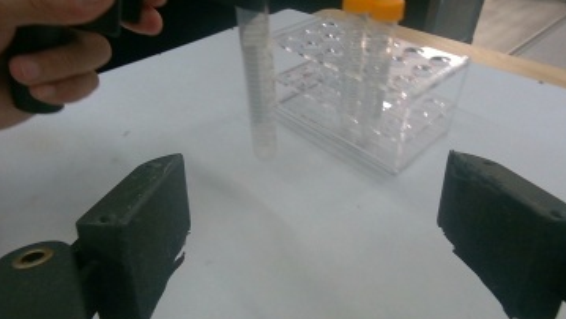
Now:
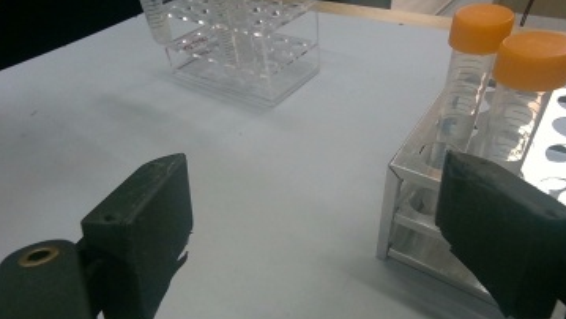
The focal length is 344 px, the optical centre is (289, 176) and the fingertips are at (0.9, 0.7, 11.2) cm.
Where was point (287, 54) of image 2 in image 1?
[422, 115]
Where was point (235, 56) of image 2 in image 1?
[359, 108]
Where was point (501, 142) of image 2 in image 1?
out of view
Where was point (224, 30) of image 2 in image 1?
[354, 80]
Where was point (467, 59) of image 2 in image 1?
out of view
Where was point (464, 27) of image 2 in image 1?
out of view
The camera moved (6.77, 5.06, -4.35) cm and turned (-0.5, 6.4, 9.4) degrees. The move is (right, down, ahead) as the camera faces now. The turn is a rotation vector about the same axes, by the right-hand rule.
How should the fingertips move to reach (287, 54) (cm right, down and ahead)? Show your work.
In image 1: (422, 115)
Lens distortion: small
Corrected for the turn = (422, 115) rotated by (0.5, -6.4, -9.4) degrees = (368, 97)
Shift in x = 368 - 287 = 81 px
Pixels from centre = 368 - 289 = 79 px
Depth = (focal length · move right - pixels from centre · move ahead) / shift = (344 · 6.77 - 79 · (-4.35)) / 81 = (2328.88 - (-343.65)) / 81 = 2672.53 / 81 = 33.0 cm
Right of the camera = (x - centre x) · depth / focal length = (287 - 289) · 33.0 / 344 = -0.2 cm
Down from the camera = (y - centre y) · depth / focal length = (54 - 176) · 33.0 / 344 = -11.7 cm
From the fingertips = (right, down, depth) - fingertips = (-0.2, -11.7, 33.0) - (0.9, 0.7, 11.2) = (-1.1, -12.4, 21.8) cm
Is that point where the fingertips would close? no
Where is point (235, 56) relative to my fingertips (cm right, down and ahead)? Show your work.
In image 1: (359, 108)
Lens distortion: small
Corrected for the turn = (359, 108) rotated by (0.5, -6.4, -9.4) degrees = (308, 99)
Shift in x = 308 - 235 = 73 px
Pixels from centre = 308 - 289 = 19 px
Depth = (focal length · move right - pixels from centre · move ahead) / shift = (344 · 6.77 - 19 · (-4.35)) / 73 = (2328.88 - (-82.65)) / 73 = 2411.53 / 73 = 33.0 cm
Right of the camera = (x - centre x) · depth / focal length = (235 - 289) · 33.0 / 344 = -5.2 cm
Down from the camera = (y - centre y) · depth / focal length = (56 - 176) · 33.0 / 344 = -11.5 cm
From the fingertips = (right, down, depth) - fingertips = (-5.2, -11.5, 33.0) - (0.9, 0.7, 11.2) = (-6.1, -12.2, 21.8) cm
Is that point where the fingertips would close? no
